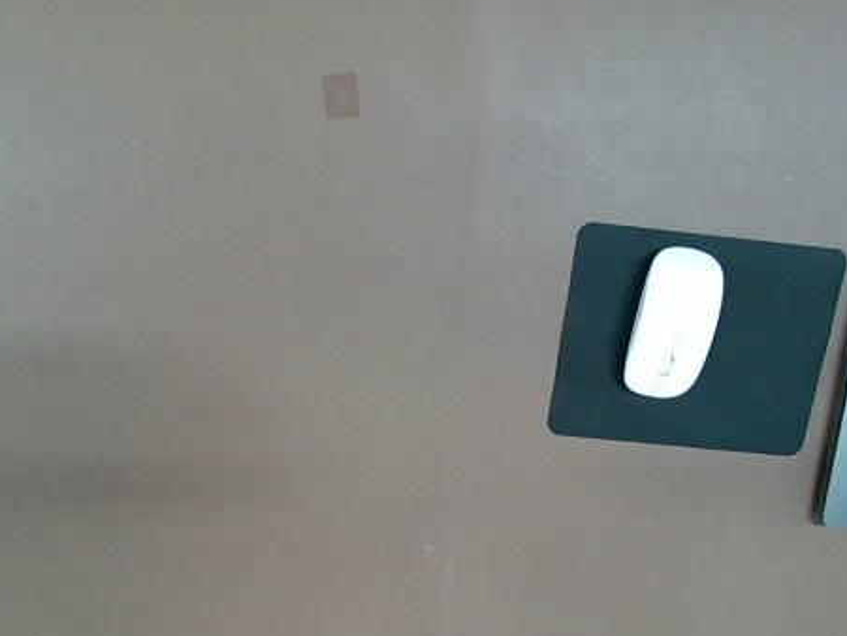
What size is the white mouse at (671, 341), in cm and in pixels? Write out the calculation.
Actual size ≈ 11.1 cm
Edge pixels: (657, 398), (694, 250)
Size in the image = √((694 − 657)² + (398 − 250)²) = 153 px
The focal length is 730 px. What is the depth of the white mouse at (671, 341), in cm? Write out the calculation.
Distance = focal length × actual size / size in the image = 730 × 11.1 / 153 = 53.0 cm
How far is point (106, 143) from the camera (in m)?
0.513
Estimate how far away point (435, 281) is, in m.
0.540
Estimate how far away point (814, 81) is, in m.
0.515
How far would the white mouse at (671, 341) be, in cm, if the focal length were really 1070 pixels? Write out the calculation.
Distance = focal length × actual size / size in the image = 1070 × 11.1 / 153 = 77.6 cm
